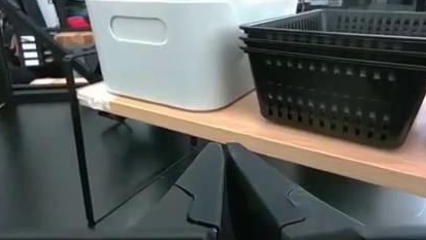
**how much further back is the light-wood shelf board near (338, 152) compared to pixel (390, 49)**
3 centimetres.

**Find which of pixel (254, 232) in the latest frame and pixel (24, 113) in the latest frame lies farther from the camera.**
Pixel (24, 113) in the latest frame.

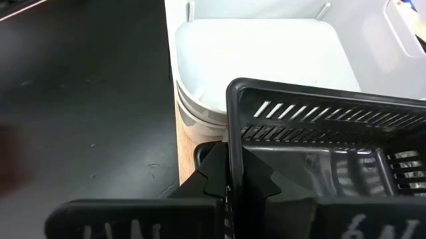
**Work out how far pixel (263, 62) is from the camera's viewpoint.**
26 centimetres.

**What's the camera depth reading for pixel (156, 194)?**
32 centimetres.

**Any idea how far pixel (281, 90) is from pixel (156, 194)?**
27 centimetres.

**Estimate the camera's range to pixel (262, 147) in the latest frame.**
18 centimetres.

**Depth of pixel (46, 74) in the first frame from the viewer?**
79 centimetres.

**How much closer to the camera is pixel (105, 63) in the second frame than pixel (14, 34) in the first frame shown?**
32 centimetres.

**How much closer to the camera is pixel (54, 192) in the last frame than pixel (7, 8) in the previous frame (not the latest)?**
36 centimetres.

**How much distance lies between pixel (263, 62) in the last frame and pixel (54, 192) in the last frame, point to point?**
33 centimetres.

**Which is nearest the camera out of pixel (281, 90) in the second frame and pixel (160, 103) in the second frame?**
Pixel (281, 90) in the second frame.

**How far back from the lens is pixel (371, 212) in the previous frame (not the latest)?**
37 centimetres.

